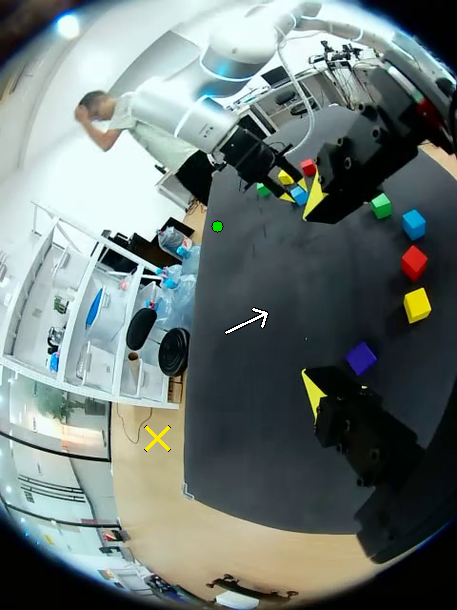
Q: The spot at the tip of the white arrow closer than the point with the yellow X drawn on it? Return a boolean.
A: true
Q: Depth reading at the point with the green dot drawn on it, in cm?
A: From the lens, the point with the green dot drawn on it is about 58.2 centimetres away.
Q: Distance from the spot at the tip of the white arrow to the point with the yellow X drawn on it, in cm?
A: The spot at the tip of the white arrow lies at a distance from the point with the yellow X drawn on it of about 186.8 centimetres.
